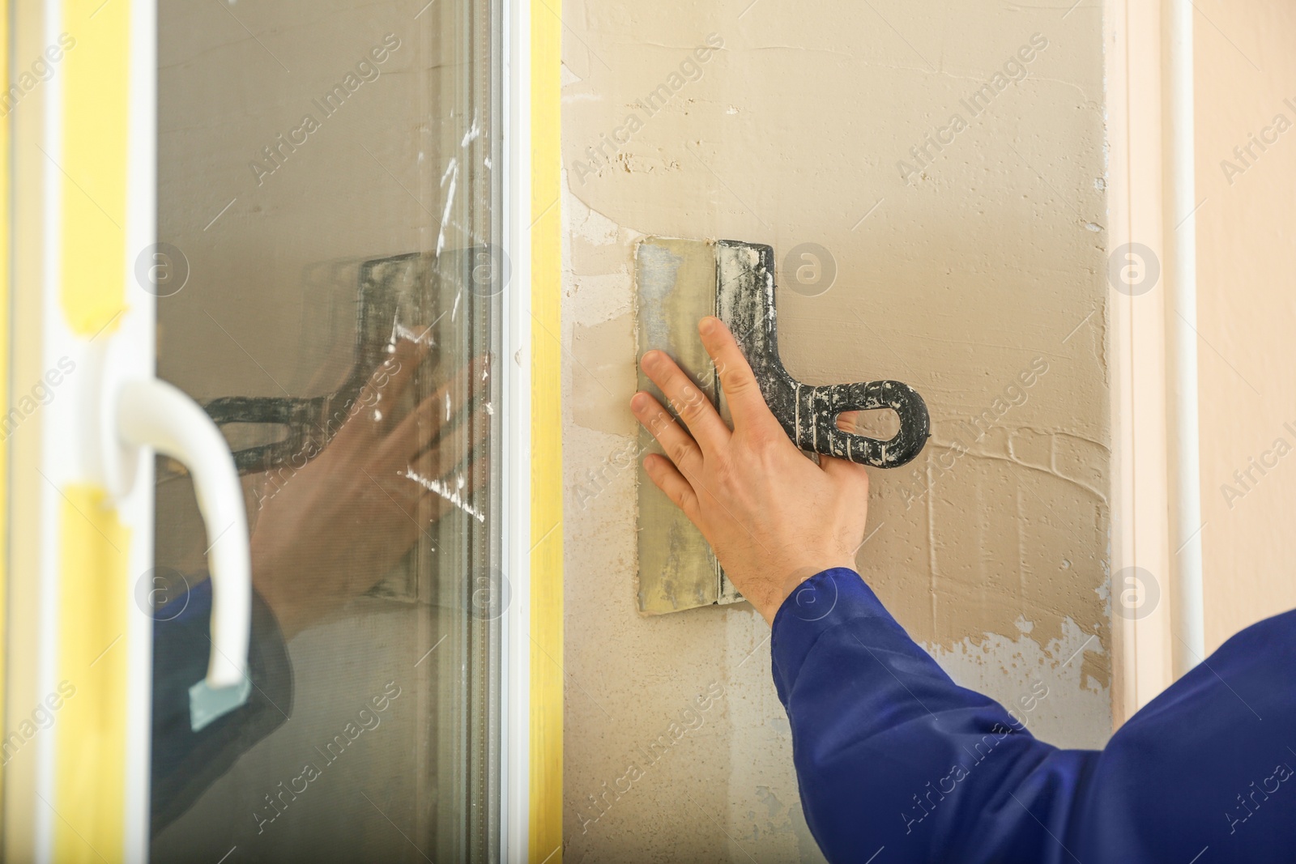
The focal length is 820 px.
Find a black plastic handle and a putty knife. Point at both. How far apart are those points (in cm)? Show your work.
Black plastic handle: at (796, 395), depth: about 44.5 cm
Putty knife: at (790, 401), depth: about 44.6 cm
Gap across the image: about 0.4 cm
Depth gap = 44.6 - 44.5 = 0.1 cm
Straight-line distance = sqrt(gap across the image^2 + depth gap^2) = sqrt(0.4^2 + 0.1^2) = 0.4 cm
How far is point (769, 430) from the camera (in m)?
0.44
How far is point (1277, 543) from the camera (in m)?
0.55
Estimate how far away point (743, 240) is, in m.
0.48
